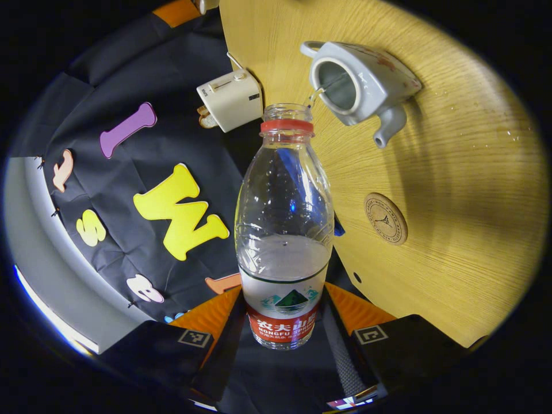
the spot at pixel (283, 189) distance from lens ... 3.6in.
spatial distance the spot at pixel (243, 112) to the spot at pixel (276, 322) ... 19.7in.
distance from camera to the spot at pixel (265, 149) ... 3.9in.
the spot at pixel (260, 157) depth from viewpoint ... 3.9in.
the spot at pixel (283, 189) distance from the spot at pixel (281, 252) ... 1.4in.
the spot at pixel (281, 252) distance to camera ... 3.6in.
